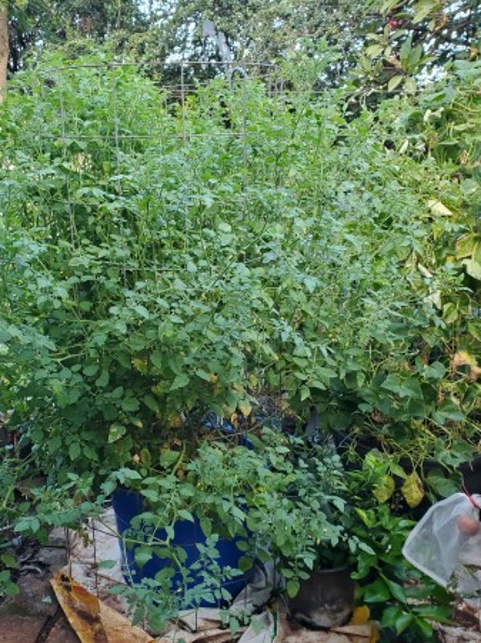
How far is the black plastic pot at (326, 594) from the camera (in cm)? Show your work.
Edge pixels: (288, 601), (354, 601)
Actual size ≈ 21.3 cm
Size in pixels = 354 − 288 = 66 px
Focal length ≈ 720 px
Depth = focal length × actual size / size in pixels = 720 × 21.3 / 66 = 232.4 cm
